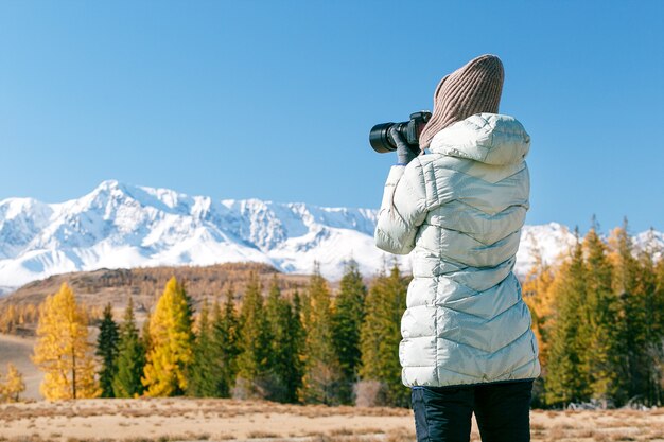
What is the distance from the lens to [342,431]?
55.3 feet

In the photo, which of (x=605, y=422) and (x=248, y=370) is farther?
(x=248, y=370)

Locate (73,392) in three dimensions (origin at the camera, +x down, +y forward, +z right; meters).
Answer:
(12.73, 50.06, -19.14)

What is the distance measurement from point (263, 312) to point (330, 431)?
36.4 meters

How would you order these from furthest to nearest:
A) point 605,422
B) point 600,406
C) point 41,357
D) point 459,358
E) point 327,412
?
point 41,357 > point 600,406 > point 327,412 > point 605,422 > point 459,358

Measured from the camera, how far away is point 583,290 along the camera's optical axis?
43.5 meters

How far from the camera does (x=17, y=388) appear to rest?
64.1 m

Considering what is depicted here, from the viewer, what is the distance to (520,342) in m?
3.12

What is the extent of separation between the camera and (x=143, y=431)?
19.4 metres

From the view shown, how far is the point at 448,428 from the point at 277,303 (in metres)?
51.9

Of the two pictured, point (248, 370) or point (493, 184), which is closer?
point (493, 184)

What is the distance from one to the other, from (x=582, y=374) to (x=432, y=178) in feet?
138

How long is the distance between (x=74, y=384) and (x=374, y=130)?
5142 cm

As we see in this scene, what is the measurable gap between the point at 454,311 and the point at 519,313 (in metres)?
0.35

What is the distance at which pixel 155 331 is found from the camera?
54375 millimetres

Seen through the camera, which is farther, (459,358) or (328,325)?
(328,325)

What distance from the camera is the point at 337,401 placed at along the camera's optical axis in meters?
47.2

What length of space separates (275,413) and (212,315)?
32.2 metres

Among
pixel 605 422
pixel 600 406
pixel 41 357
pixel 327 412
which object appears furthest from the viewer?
pixel 41 357

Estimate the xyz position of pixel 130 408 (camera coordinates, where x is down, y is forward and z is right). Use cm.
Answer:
(1019, 3669, -1091)

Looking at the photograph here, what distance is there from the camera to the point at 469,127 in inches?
122

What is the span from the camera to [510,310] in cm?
312

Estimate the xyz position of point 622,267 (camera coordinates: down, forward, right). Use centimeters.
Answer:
(306, 4425, 1900)
